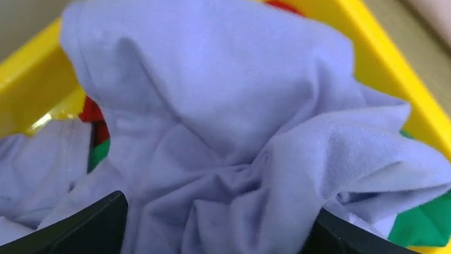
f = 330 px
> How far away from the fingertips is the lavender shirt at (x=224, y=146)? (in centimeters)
2.9 cm.
